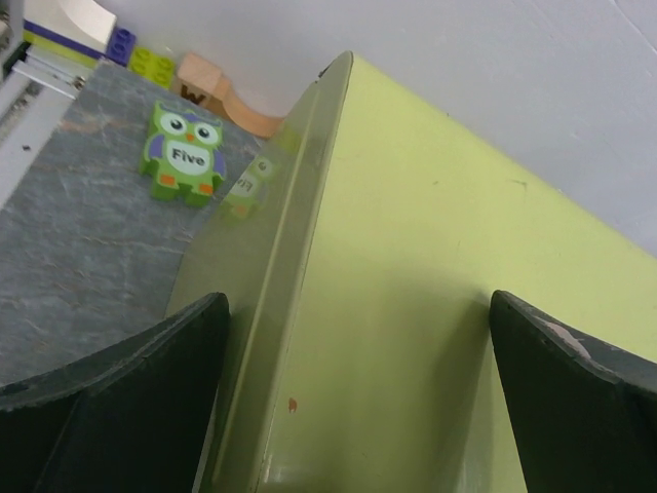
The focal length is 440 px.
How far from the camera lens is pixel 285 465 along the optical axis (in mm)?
105

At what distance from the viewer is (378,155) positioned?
0.139 m

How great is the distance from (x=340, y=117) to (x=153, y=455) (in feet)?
0.329

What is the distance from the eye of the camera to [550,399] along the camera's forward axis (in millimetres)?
97

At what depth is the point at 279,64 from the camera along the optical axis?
1.180 feet

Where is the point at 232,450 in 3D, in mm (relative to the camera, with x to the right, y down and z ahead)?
(-24, 51, 113)

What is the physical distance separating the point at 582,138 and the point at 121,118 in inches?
14.57

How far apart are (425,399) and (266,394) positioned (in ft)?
0.153

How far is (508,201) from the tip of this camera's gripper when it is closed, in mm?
69

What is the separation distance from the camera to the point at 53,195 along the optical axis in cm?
27.7

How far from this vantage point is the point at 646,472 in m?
0.064

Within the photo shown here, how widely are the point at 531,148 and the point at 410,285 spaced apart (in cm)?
31.8

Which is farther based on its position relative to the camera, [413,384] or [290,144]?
[290,144]

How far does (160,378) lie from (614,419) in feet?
0.294

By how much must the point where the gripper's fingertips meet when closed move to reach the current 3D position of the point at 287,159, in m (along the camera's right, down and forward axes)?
(-0.025, -0.051, 0.015)

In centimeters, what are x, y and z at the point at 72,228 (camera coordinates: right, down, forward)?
(-15.1, -1.1, 27.4)

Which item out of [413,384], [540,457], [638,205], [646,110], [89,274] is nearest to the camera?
[540,457]

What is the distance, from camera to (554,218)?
0.172 meters

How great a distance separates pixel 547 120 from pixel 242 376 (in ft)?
1.140

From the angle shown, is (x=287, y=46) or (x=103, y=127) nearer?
(x=103, y=127)

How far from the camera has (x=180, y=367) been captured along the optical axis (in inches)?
4.29

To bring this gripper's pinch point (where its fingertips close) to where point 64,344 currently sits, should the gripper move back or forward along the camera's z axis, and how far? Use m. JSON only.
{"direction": "forward", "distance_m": 0.099}

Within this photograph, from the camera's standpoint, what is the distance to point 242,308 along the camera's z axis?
0.149m

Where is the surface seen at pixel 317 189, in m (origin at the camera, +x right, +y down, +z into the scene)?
(-0.003, -0.016, 0.128)

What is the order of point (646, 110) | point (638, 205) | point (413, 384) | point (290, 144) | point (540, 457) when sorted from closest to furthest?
point (540, 457), point (413, 384), point (290, 144), point (646, 110), point (638, 205)

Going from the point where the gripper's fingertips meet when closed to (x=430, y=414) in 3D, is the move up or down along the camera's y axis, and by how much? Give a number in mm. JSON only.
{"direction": "down", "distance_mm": 30}

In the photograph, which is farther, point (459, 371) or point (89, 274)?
point (89, 274)
